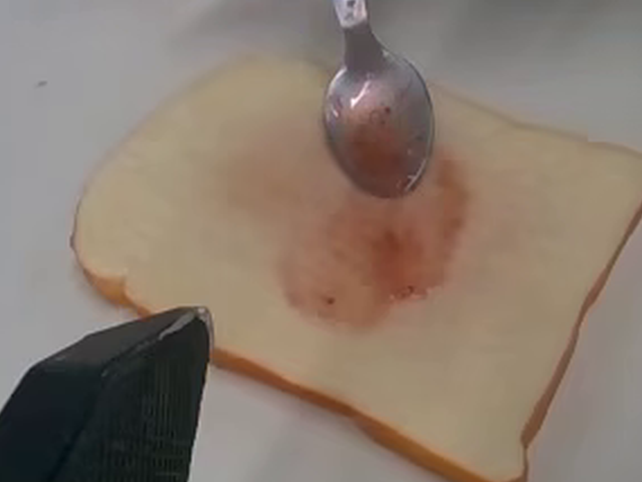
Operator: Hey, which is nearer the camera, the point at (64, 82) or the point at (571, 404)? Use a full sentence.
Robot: Comparing the point at (64, 82) with the point at (571, 404), the nearer to the camera is the point at (571, 404).
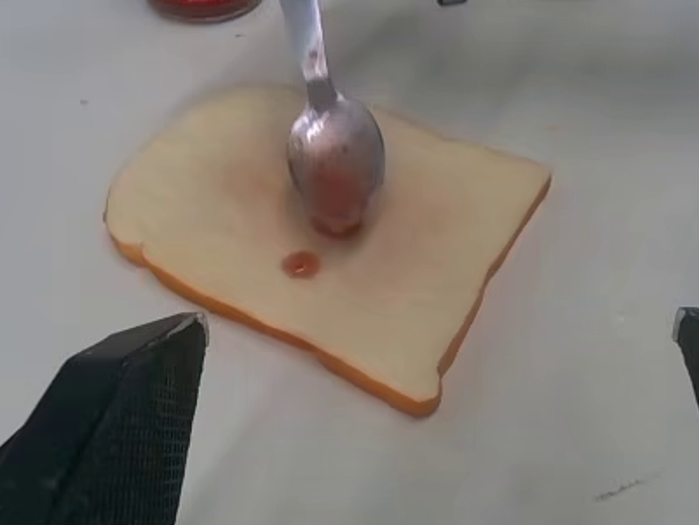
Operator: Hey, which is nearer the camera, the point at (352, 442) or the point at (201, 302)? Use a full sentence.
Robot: Comparing the point at (352, 442) with the point at (201, 302), the nearer to the camera is the point at (352, 442).
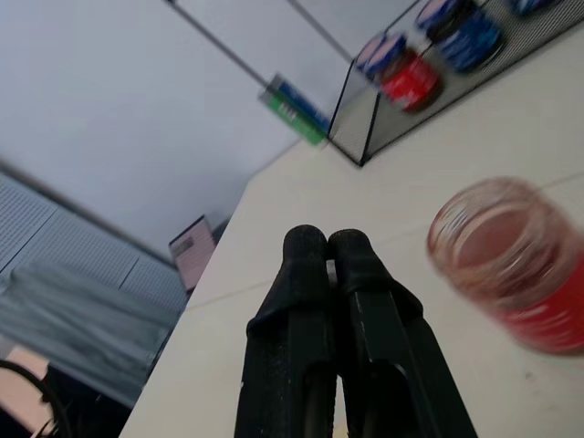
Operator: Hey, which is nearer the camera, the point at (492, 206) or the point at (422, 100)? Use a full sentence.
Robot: Comparing the point at (492, 206) with the point at (422, 100), the nearer to the camera is the point at (492, 206).
